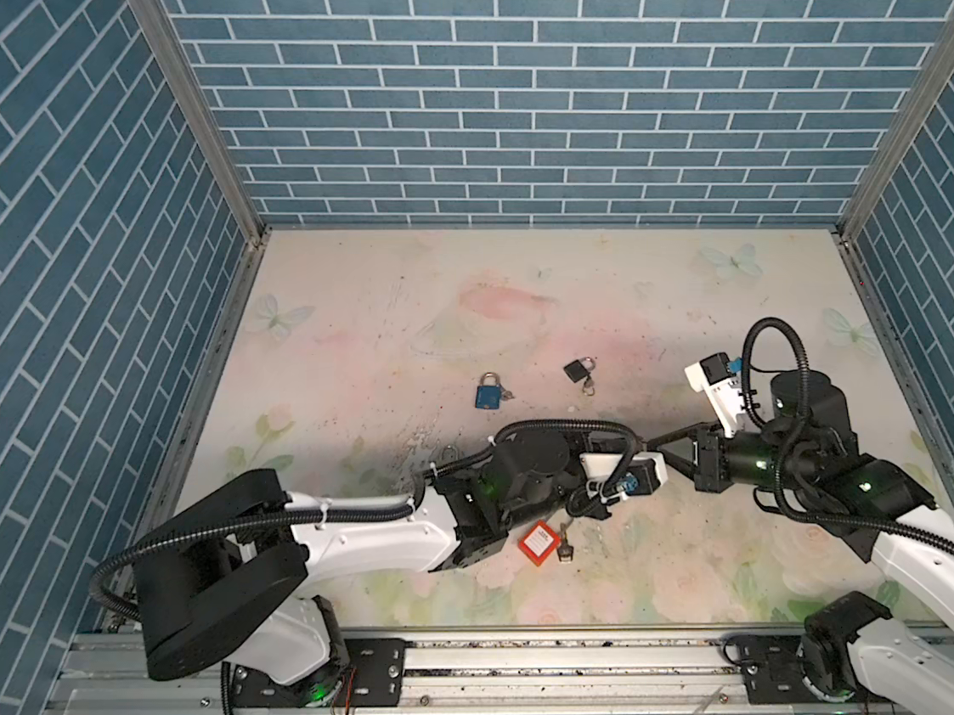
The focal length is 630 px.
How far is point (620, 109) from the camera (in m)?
1.069
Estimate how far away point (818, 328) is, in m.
1.092
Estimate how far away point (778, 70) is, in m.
1.008
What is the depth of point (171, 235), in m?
0.995
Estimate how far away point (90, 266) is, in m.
0.794
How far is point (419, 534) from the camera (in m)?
0.556
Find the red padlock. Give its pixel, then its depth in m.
(539, 543), 0.839 m
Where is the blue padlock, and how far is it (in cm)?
(488, 394), 99.3 cm
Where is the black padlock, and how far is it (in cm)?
(577, 370), 102.6 cm
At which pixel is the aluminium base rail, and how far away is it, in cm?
(707, 706), 73.2 cm
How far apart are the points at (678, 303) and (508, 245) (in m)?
0.341
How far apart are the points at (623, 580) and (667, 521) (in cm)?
10.4
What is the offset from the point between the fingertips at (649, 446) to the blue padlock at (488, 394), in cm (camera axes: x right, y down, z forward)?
-21.1, -2.1, 23.6
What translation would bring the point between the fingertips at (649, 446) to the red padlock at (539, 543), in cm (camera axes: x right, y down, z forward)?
-13.1, 15.1, 8.1
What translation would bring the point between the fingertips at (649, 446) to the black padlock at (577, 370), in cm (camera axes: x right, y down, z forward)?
-6.7, -5.4, 26.9
